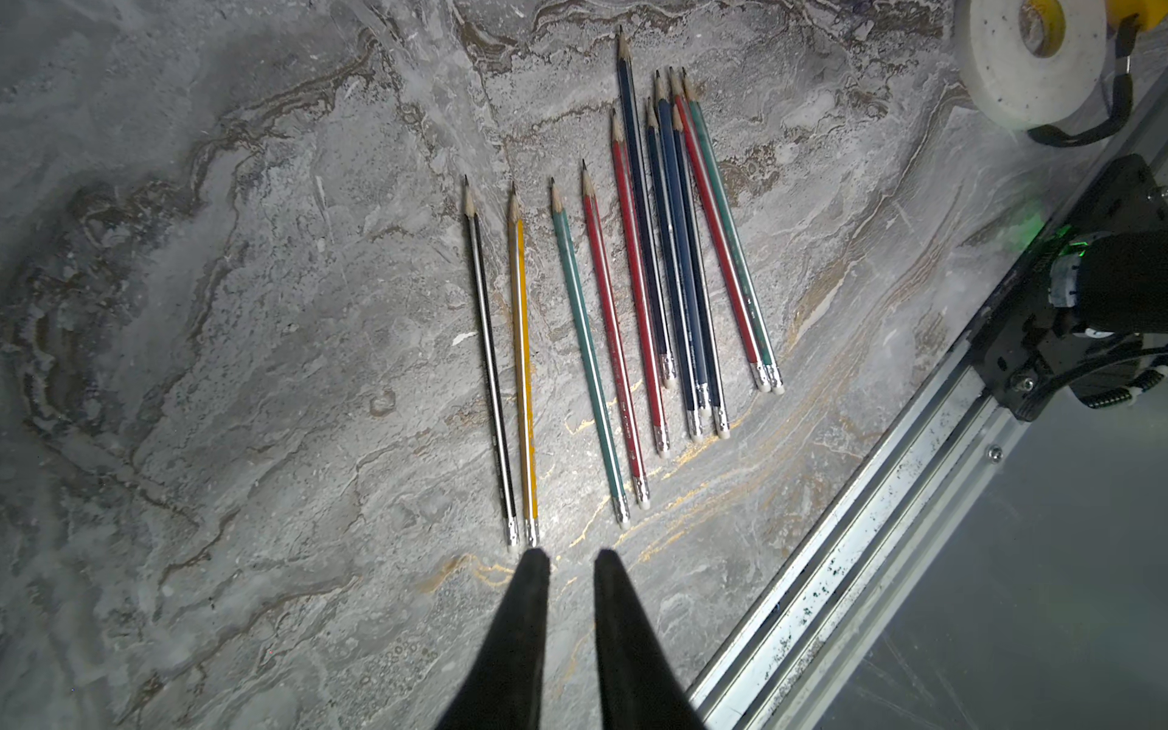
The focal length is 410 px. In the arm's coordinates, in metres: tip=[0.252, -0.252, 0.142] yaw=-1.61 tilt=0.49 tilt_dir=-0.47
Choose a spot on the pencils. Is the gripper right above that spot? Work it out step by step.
Pencils: at (639, 285)
Going straight down, the gripper lands at: (524, 439)
Error right in the image ≈ 0.066 m
Error up in the image ≈ 0.079 m
Image right, in the arm's axes = (cos(yaw), sin(yaw)) = (cos(-1.61), sin(-1.61)) = (-0.039, -0.999)
Image up, in the arm's axes = (-sin(yaw), cos(yaw)) = (0.999, -0.039)
Move = error right * image right + error up * image up = 0.066 * (-0.039, -0.999) + 0.079 * (0.999, -0.039) = (0.076, -0.069) m
New position = tip + move = (0.252, -0.252) + (0.076, -0.069) = (0.328, -0.321) m
Distance to move = sqrt(0.076^2 + (-0.069)^2) = 0.103 m
Lined up (within 0.02 m)? 0.103 >= 0.02, so no
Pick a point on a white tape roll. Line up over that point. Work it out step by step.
White tape roll: at (1030, 56)
Going straight down, the gripper lands at: (524, 439)
Error right in the image ≈ 0.341 m
Error up in the image ≈ 0.225 m
Image right, in the arm's axes = (cos(yaw), sin(yaw)) = (cos(-1.61), sin(-1.61)) = (-0.039, -0.999)
Image up, in the arm's axes = (-sin(yaw), cos(yaw)) = (0.999, -0.039)
Move = error right * image right + error up * image up = 0.341 * (-0.039, -0.999) + 0.225 * (0.999, -0.039) = (0.211, -0.349) m
New position = tip + move = (0.252, -0.252) + (0.211, -0.349) = (0.463, -0.601) m
Distance to move = sqrt(0.211^2 + (-0.349)^2) = 0.408 m
Lined up already (within 0.02 m)? 0.408 >= 0.02, so no
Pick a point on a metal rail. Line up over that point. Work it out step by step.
Metal rail: at (886, 537)
Going straight down, the gripper lands at: (524, 439)
Error right in the image ≈ 0.249 m
Error up in the image ≈ -0.080 m
Image right, in the arm's axes = (cos(yaw), sin(yaw)) = (cos(-1.61), sin(-1.61)) = (-0.039, -0.999)
Image up, in the arm's axes = (-sin(yaw), cos(yaw)) = (0.999, -0.039)
Move = error right * image right + error up * image up = 0.249 * (-0.039, -0.999) + (-0.080) * (0.999, -0.039) = (-0.090, -0.246) m
New position = tip + move = (0.252, -0.252) + (-0.090, -0.246) = (0.162, -0.498) m
Distance to move = sqrt((-0.090)^2 + (-0.246)^2) = 0.262 m
Lined up already (within 0.02 m)? 0.262 >= 0.02, so no
